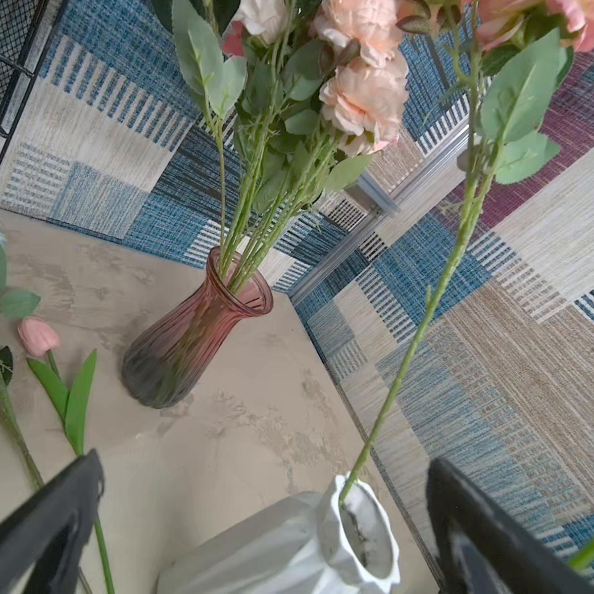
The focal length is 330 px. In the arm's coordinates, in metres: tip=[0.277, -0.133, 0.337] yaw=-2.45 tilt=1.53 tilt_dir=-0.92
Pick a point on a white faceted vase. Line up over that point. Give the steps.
White faceted vase: at (287, 551)
Going straight down, the gripper lands: below the picture
Gap right in the picture: about 0.126 m
Gap up in the picture: about 0.059 m
Picture right, in the arm's axes = (cos(yaw), sin(yaw)) = (cos(-2.45), sin(-2.45)) = (-0.770, -0.638)
Picture up, in the arm's axes = (-sin(yaw), cos(yaw)) = (0.638, -0.770)
Move = gap right * picture right + gap up * picture up = 0.126 * (-0.770, -0.638) + 0.059 * (0.638, -0.770) = (-0.059, -0.126) m
New position = tip + move = (0.277, -0.133) + (-0.059, -0.126) = (0.218, -0.259) m
Length of the move = sqrt((-0.059)^2 + (-0.126)^2) = 0.139 m
Lined up to begin with (within 0.02 m)? 0.139 >= 0.02, so no
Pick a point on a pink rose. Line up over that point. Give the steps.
Pink rose: at (347, 19)
Going straight down, the gripper lands: below the picture
Gap right in the picture: about -0.034 m
Gap up in the picture: about 0.255 m
Picture right, in the arm's axes = (cos(yaw), sin(yaw)) = (cos(-2.45), sin(-2.45)) = (-0.770, -0.638)
Picture up, in the arm's axes = (-sin(yaw), cos(yaw)) = (0.638, -0.770)
Move = gap right * picture right + gap up * picture up = -0.034 * (-0.770, -0.638) + 0.255 * (0.638, -0.770) = (0.189, -0.175) m
New position = tip + move = (0.277, -0.133) + (0.189, -0.175) = (0.466, -0.308) m
Length of the move = sqrt(0.189^2 + (-0.175)^2) = 0.258 m
Lined up to begin with (within 0.02 m)? 0.258 >= 0.02, so no
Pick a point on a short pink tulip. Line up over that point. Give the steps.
Short pink tulip: at (40, 339)
Going straight down, the gripper lands: below the picture
Gap right in the picture: about -0.106 m
Gap up in the picture: about 0.247 m
Picture right, in the arm's axes = (cos(yaw), sin(yaw)) = (cos(-2.45), sin(-2.45)) = (-0.770, -0.638)
Picture up, in the arm's axes = (-sin(yaw), cos(yaw)) = (0.638, -0.770)
Move = gap right * picture right + gap up * picture up = -0.106 * (-0.770, -0.638) + 0.247 * (0.638, -0.770) = (0.239, -0.123) m
New position = tip + move = (0.277, -0.133) + (0.239, -0.123) = (0.516, -0.256) m
Length of the move = sqrt(0.239^2 + (-0.123)^2) = 0.269 m
Lined up to begin with (within 0.02 m)? 0.269 >= 0.02, so no
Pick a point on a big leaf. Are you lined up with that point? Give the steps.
Big leaf: at (515, 106)
Going straight down, the gripper lands: below the picture
Gap right in the picture: about 0.061 m
Gap up in the picture: about 0.158 m
Picture right, in the arm's axes = (cos(yaw), sin(yaw)) = (cos(-2.45), sin(-2.45)) = (-0.770, -0.638)
Picture up, in the arm's axes = (-sin(yaw), cos(yaw)) = (0.638, -0.770)
Move = gap right * picture right + gap up * picture up = 0.061 * (-0.770, -0.638) + 0.158 * (0.638, -0.770) = (0.054, -0.161) m
New position = tip + move = (0.277, -0.133) + (0.054, -0.161) = (0.331, -0.294) m
Length of the move = sqrt(0.054^2 + (-0.161)^2) = 0.170 m
Lined up (within 0.02 m)? 0.170 >= 0.02, so no
